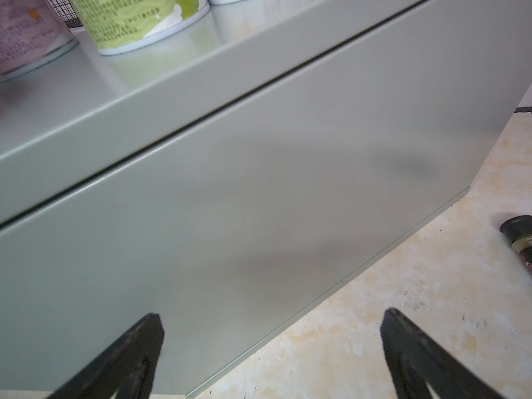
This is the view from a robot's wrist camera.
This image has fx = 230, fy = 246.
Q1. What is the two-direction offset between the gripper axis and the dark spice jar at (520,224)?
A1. right 35.1 cm; down 9.3 cm

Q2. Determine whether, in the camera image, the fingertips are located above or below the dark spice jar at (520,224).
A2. below

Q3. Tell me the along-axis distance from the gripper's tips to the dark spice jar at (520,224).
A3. 19.8 cm

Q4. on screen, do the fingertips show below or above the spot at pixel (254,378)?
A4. above

